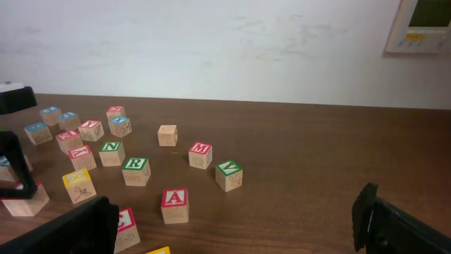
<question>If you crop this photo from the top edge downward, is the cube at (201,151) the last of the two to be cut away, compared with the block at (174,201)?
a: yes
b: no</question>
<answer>b: no</answer>
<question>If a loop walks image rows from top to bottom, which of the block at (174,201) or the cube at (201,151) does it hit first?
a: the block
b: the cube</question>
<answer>b: the cube</answer>
